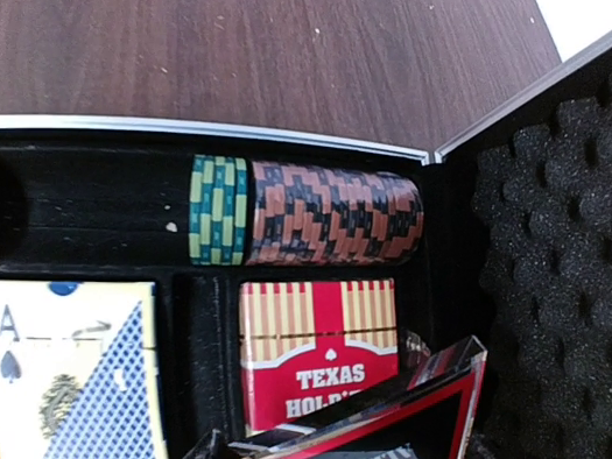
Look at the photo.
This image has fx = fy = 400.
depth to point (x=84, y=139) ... 126 millimetres
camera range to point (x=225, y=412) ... 146 millimetres
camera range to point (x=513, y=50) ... 287 millimetres
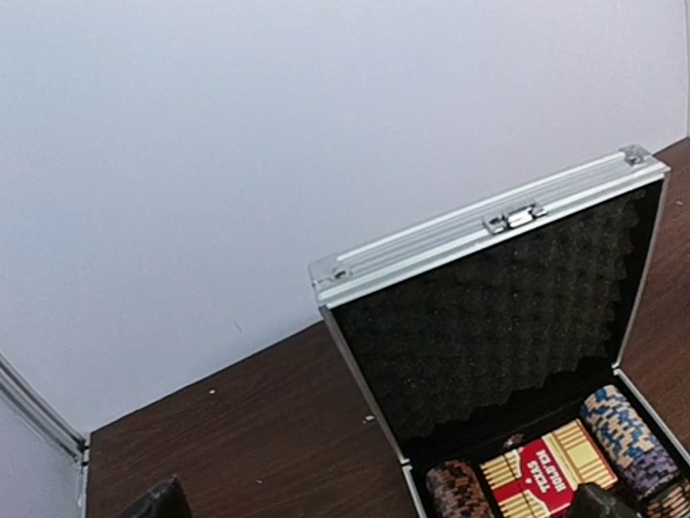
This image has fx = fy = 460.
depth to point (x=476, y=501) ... 287 millimetres
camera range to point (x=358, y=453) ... 400 millimetres
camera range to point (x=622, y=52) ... 559 millimetres
